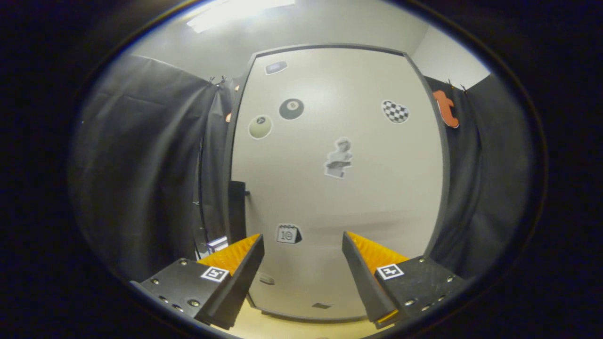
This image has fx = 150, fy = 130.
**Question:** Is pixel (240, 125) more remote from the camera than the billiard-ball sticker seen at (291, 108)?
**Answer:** Yes.

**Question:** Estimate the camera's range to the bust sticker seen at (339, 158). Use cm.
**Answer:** 21.6

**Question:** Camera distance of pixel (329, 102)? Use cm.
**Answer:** 22.1

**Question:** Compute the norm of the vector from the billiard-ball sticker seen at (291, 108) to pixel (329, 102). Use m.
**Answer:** 0.067

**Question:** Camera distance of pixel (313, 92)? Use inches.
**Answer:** 9.1

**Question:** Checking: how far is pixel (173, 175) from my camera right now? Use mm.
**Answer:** 596

